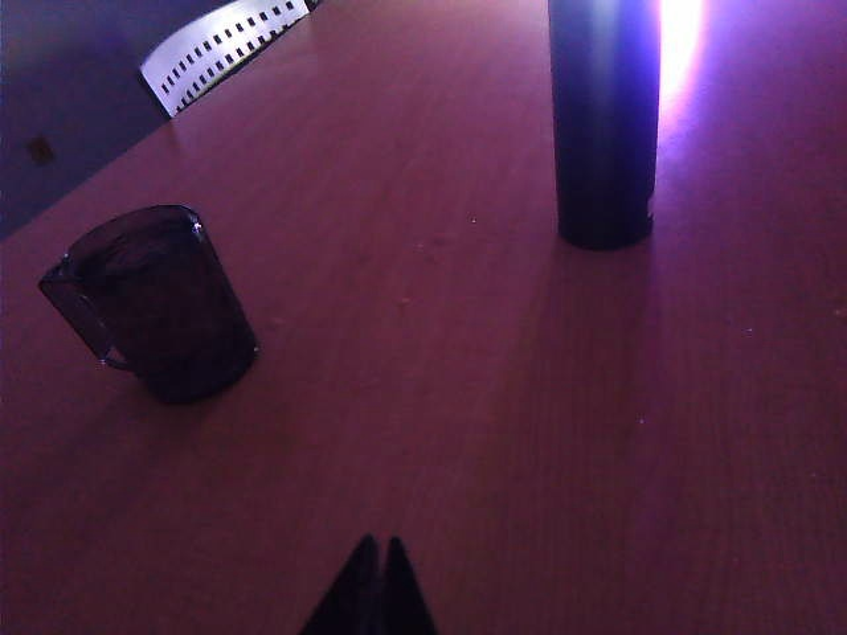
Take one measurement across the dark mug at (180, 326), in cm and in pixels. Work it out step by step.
Actual size: about 12.5 cm
Edge pixels: (97, 226), (230, 386)
Size in pixels = sqrt((230 - 97)^2 + (386 - 226)^2) = 208 px
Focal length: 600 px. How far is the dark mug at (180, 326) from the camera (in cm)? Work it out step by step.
Depth = focal length * actual size / size in pixels = 600 * 12.5 / 208 = 36.1 cm
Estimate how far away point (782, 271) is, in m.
0.366
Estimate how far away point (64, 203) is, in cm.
69.7
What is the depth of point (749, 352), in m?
0.323
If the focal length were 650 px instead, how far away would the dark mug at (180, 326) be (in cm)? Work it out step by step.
Depth = focal length * actual size / size in pixels = 650 * 12.5 / 208 = 39.1 cm
